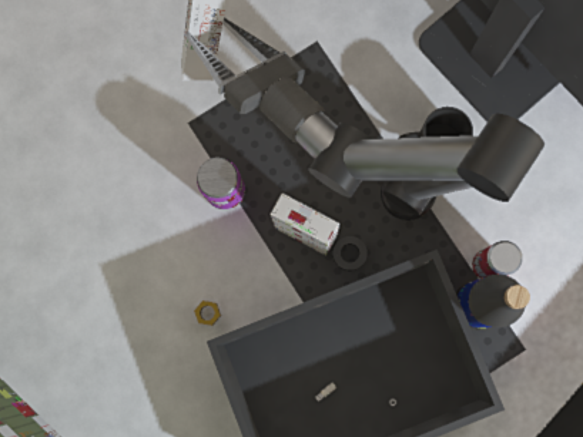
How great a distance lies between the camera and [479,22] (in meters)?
1.46

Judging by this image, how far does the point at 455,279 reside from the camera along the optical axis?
55.51 inches

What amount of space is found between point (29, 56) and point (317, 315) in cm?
67.6

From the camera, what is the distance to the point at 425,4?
147.7 cm

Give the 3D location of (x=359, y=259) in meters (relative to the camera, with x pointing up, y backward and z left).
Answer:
(-0.068, -1.400, -0.113)

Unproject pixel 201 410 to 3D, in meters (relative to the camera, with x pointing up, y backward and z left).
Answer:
(-0.318, -1.392, 0.148)

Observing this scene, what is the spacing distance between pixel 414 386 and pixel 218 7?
674mm

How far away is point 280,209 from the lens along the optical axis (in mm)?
1261

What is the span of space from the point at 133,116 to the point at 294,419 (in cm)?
58.4

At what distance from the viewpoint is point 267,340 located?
1402mm

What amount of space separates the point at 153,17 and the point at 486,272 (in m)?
0.72

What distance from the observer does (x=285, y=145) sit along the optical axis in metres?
1.45

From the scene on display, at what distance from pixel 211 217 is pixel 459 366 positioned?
0.48 m

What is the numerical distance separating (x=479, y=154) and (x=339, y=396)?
1.928ft

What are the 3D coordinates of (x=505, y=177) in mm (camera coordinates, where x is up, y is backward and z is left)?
(45, -933, -234)

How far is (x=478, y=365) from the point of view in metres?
1.27

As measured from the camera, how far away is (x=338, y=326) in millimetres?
1402

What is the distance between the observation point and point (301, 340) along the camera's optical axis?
1400mm
